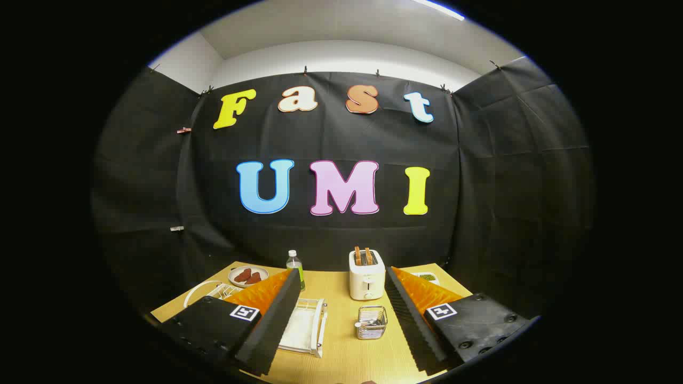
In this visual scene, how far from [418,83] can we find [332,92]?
642mm

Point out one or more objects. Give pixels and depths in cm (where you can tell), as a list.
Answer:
- wooden table (342, 352)
- toaster (366, 274): 51.0 cm
- wire basket (372, 322)
- white dish rack (307, 325): 37.4 cm
- bottle (295, 265)

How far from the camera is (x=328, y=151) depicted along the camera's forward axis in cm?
84.2

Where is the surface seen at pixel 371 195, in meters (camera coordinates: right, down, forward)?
(0.126, -0.021, 0.870)

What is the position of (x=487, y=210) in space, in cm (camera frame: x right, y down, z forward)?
(82.2, 7.9, 76.8)

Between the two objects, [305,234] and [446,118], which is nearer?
[305,234]

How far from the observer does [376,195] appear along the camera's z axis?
874 mm

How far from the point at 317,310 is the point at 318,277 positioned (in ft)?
1.199

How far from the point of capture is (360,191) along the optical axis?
86.1cm

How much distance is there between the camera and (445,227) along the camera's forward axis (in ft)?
3.079

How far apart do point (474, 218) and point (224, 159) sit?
1.505m

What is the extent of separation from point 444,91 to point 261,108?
129.0 centimetres

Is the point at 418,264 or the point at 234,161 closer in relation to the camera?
the point at 234,161

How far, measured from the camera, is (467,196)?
2.941 feet

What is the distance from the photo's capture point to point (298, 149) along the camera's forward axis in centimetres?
82.4

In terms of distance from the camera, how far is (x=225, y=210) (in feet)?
2.559

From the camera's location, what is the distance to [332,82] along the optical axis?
2.726ft
